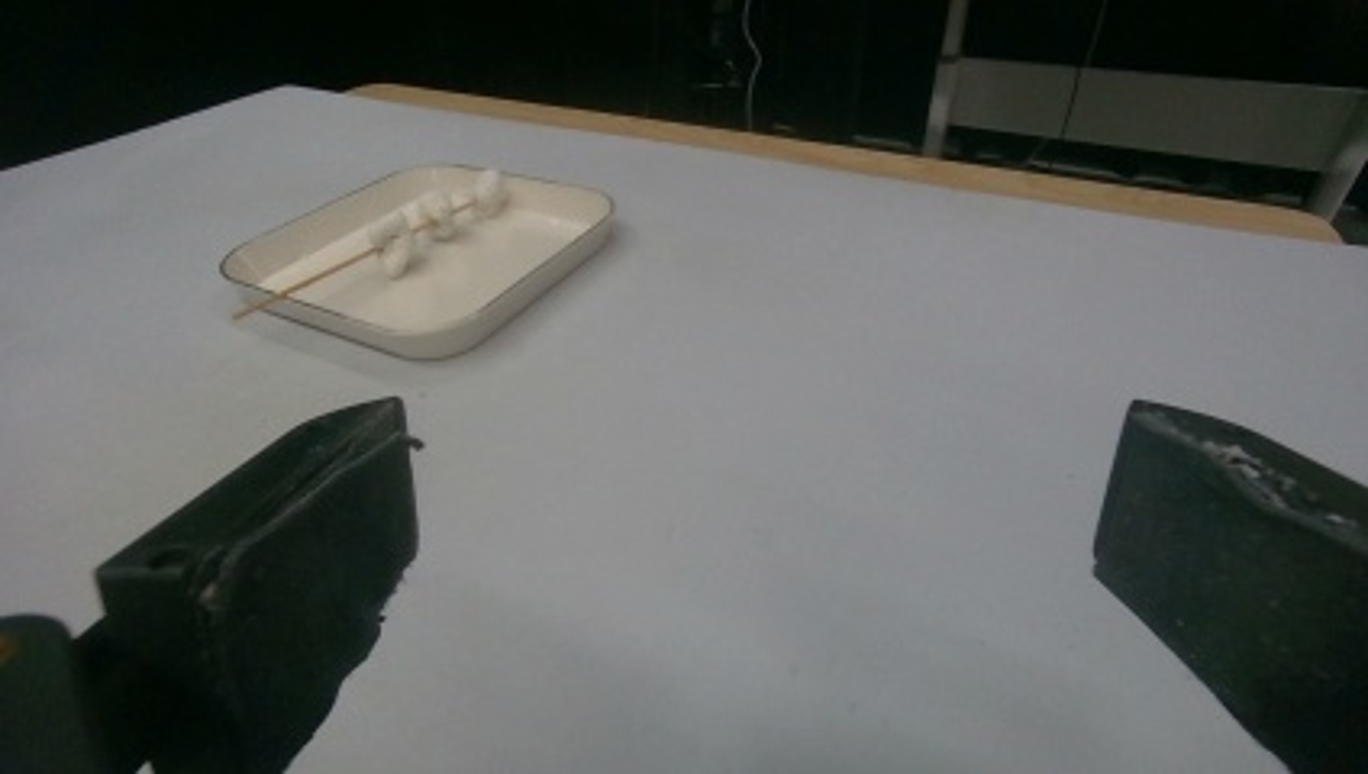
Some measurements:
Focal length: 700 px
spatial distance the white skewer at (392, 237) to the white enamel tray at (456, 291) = 2.9 inches
